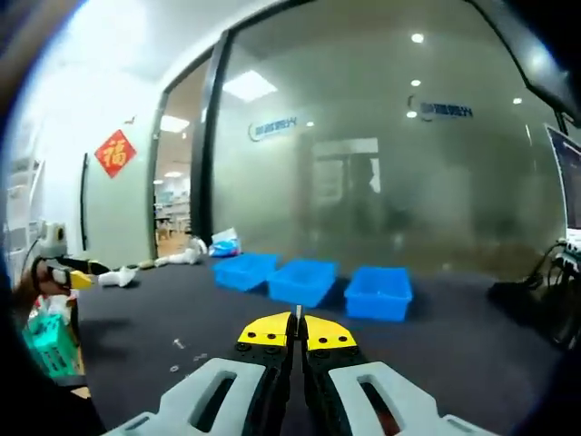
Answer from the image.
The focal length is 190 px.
Which has more distance from the camera: the point at column 166, row 303 or the point at column 171, row 102? -> The point at column 171, row 102
How far is the point at column 380, row 312 from me, looking through this camera? Use centimeters. -> ~29.0cm
I'm wondering how far the point at column 352, row 244 is from the point at column 171, row 102. Use centimeters. -> ~199.0cm
Answer this for the image: the point at column 319, row 214 closer to the camera than the point at column 240, row 90? -> Yes
which of the point at column 262, row 285 and the point at column 352, row 244 does the camera see from farther away -> The point at column 352, row 244
What's the length of the vector from the point at column 262, row 285 to the point at column 240, row 90? Use centimeters. -> ~92.4cm
